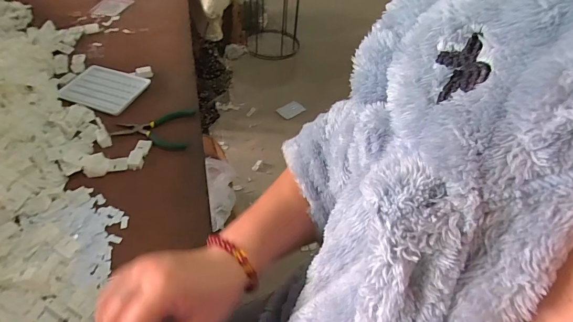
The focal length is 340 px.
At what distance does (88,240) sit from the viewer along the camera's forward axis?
0.399 m

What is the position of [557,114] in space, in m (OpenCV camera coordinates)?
(0.114, -0.020, 0.144)

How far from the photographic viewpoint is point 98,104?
1.867 ft

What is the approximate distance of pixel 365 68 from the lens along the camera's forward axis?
23.0cm

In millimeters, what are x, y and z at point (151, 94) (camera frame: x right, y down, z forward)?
(-238, -117, 602)

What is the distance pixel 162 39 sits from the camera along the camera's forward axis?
728mm

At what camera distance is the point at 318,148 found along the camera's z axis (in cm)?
36.8

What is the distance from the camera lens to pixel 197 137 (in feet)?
1.701

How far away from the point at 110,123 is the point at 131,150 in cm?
7.4

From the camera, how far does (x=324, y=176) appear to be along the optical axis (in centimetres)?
35.3

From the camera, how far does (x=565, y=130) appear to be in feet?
0.465

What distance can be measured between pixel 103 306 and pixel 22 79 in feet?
1.494

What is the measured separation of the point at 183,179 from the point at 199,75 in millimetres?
573

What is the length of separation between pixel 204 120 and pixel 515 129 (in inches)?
40.45

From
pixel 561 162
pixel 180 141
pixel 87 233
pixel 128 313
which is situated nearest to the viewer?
pixel 561 162

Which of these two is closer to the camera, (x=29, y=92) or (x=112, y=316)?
(x=112, y=316)

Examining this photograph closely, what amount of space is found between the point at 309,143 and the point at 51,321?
31.1 cm

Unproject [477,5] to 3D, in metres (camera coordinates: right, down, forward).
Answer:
(0.099, -0.081, 0.178)

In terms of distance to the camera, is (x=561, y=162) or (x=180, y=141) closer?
(x=561, y=162)

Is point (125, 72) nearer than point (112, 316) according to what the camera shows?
No

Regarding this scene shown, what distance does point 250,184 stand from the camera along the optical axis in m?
1.415

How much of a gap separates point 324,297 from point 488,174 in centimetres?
15.3

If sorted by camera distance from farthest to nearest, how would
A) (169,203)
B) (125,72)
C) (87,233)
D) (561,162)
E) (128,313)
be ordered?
(125,72)
(169,203)
(87,233)
(128,313)
(561,162)
